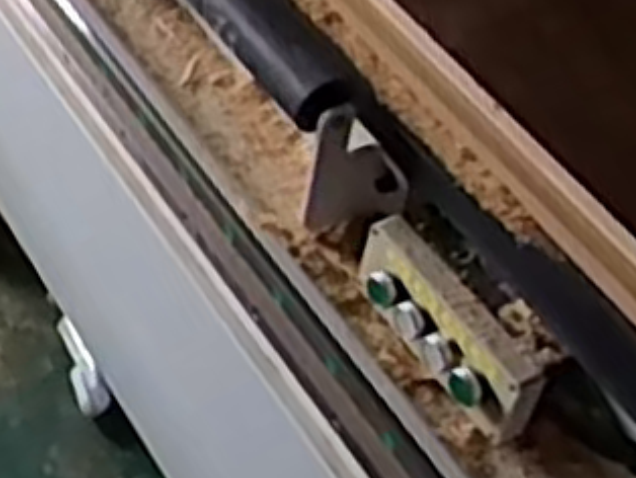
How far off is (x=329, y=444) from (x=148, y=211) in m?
0.318

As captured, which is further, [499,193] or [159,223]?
[159,223]

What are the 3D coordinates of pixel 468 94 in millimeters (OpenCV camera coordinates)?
(109, -106, 985)

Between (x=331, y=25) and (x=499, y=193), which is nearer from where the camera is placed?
(x=499, y=193)

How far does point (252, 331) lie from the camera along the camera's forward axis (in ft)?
3.988

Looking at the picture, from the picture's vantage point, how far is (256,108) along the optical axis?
1.185 metres

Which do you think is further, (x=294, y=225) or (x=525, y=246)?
(x=294, y=225)

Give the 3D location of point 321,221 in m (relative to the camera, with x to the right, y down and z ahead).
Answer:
(0.002, -0.014, 1.082)

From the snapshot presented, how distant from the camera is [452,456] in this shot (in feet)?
3.122

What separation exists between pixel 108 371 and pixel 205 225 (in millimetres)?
546

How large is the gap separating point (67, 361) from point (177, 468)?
40.1cm

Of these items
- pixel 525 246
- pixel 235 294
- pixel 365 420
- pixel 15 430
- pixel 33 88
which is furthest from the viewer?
pixel 15 430

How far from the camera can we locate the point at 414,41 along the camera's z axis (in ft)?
3.358

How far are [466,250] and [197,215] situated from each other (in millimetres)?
326

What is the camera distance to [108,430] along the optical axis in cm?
184.4

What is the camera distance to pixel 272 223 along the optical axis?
1076 mm

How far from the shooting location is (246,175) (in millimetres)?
1131

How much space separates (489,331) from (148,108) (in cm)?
43.7

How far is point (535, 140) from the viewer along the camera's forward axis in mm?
949

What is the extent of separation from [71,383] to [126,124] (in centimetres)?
70.9

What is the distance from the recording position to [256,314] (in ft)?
3.860

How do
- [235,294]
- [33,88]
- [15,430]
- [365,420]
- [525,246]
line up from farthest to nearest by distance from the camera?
[15,430], [33,88], [235,294], [365,420], [525,246]

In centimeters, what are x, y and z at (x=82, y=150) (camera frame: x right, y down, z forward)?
(-28.8, -10.8, 158.5)
